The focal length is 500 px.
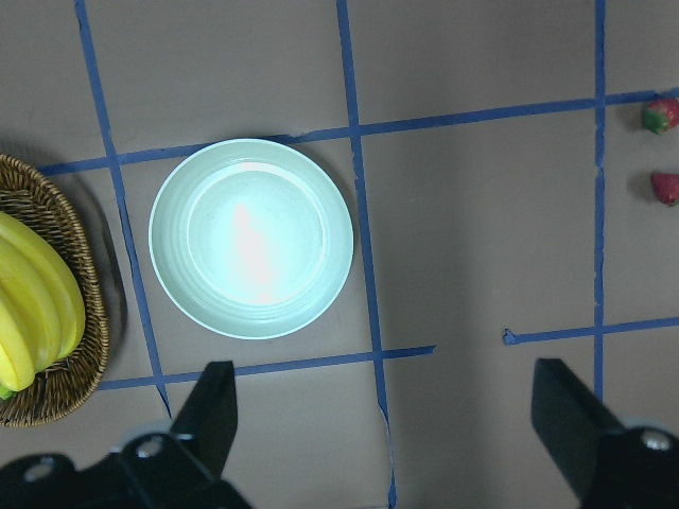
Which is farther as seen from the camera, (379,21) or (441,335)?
(441,335)

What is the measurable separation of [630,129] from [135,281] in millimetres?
519

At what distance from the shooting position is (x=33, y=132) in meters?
0.476

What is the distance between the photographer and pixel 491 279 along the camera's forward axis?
0.518m

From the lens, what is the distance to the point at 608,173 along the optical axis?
1.624ft

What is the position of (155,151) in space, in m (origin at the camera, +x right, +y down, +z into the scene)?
(-0.187, -0.099, 0.481)

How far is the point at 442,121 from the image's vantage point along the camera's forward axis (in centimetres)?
47.9

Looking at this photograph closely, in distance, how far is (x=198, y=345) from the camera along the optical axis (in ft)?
1.736

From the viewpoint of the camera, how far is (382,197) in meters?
0.495

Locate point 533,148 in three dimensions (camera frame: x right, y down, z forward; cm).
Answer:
(18.2, -10.2, 48.7)

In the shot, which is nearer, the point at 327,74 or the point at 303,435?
the point at 327,74

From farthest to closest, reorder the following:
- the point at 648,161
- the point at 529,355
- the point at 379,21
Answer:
the point at 529,355
the point at 648,161
the point at 379,21

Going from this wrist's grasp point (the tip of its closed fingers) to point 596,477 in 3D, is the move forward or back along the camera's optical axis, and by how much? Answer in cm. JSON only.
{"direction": "back", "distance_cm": 7.0}

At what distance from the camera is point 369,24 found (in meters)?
0.458

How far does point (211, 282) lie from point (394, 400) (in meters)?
0.236

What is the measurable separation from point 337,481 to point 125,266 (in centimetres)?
33.7

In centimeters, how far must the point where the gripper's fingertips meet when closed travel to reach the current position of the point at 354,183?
34.9

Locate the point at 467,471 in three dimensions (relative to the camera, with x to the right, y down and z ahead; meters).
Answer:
(0.138, 0.252, 0.572)

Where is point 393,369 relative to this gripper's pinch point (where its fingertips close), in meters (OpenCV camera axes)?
(0.038, 0.088, 0.381)

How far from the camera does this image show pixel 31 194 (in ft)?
1.559

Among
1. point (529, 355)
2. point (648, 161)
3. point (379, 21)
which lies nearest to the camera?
point (379, 21)

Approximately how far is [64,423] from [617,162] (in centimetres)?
64.9

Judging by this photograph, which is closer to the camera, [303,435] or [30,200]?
[30,200]

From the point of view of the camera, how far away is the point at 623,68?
18.58 inches

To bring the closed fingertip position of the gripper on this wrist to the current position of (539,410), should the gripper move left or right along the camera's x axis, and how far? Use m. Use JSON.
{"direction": "right", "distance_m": 0.043}

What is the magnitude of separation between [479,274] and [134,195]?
14.07 inches

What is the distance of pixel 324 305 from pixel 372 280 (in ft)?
0.192
